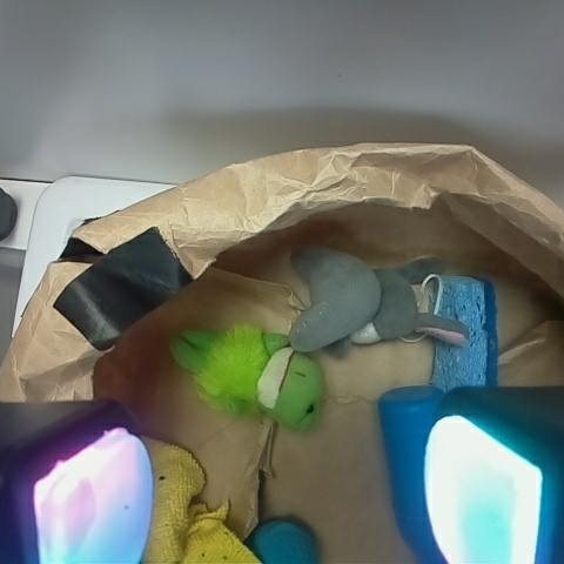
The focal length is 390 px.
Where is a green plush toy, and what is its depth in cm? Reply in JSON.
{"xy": [262, 374], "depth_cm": 17.7}
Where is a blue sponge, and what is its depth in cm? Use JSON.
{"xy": [463, 367], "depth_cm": 17.4}
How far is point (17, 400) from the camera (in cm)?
11.5
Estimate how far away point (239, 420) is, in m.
0.207
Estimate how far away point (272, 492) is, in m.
0.203
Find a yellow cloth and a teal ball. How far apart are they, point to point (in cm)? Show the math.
Yellow cloth: pixel (170, 508), depth ~ 18.1 cm
Teal ball: pixel (282, 544), depth ~ 17.8 cm
Difference across the image ~ 5.6 cm
Depth difference = 18.1 - 17.8 = 0.3 cm
Distance = sqrt(difference across the image**2 + depth difference**2) = sqrt(5.6**2 + 0.3**2) = 5.6 cm
